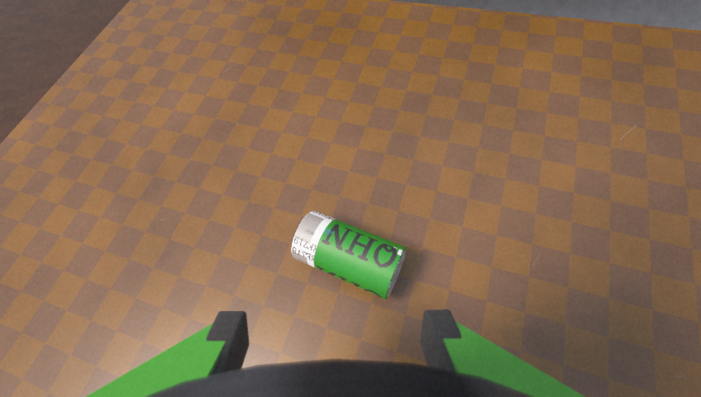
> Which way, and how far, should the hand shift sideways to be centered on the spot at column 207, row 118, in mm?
89 mm left
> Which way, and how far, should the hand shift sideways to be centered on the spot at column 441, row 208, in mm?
57 mm right
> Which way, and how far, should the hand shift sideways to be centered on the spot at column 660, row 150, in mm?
177 mm right
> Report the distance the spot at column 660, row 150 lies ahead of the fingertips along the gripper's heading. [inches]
about 4.1 in
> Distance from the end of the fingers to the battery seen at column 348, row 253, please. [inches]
about 2.4 in
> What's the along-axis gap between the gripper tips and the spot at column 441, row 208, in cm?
about 9.6 cm
